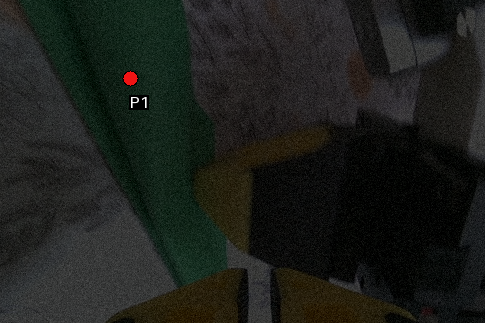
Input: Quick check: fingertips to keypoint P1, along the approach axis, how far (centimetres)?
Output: Approx. 4.7cm
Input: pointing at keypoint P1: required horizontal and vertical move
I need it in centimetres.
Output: Left: 4.7cm; up: 5.1cm
